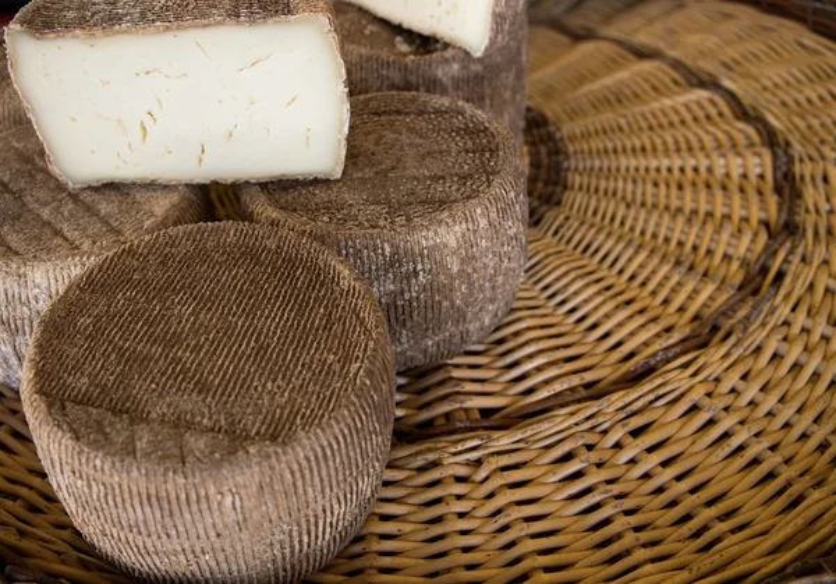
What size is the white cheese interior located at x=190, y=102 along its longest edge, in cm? 15.5 centimetres.
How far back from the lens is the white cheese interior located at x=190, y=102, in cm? 60.2 centimetres.
